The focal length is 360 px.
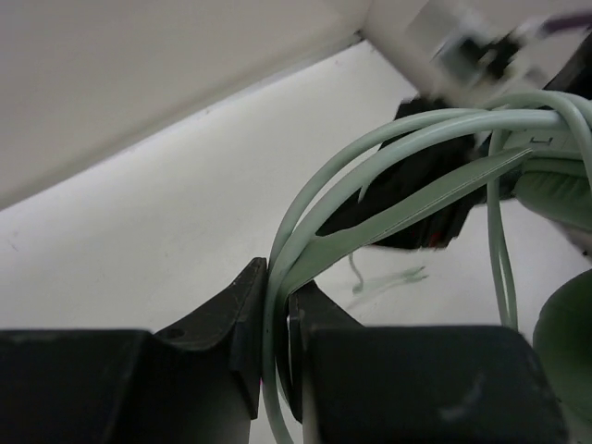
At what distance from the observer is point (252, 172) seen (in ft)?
2.10

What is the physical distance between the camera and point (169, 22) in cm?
50.1

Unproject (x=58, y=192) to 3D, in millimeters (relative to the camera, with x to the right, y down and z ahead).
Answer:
(-379, -54, 566)

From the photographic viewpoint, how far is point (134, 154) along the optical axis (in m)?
0.61

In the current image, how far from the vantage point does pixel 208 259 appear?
22.28 inches

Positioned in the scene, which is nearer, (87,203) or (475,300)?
(87,203)

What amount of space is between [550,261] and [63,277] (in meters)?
0.83

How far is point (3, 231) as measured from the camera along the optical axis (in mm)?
527

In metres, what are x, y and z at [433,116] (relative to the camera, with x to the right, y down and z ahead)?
(0.045, -0.037, 0.120)

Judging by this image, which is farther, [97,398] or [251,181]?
[251,181]

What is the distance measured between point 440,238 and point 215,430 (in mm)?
246

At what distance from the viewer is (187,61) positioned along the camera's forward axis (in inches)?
22.74

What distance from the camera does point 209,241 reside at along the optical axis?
0.58m

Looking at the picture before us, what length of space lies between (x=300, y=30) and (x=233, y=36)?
0.544ft

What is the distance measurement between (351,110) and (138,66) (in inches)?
15.91

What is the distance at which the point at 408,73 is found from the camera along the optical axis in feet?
2.67

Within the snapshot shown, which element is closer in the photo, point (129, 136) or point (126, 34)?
point (126, 34)

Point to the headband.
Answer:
[416, 204]
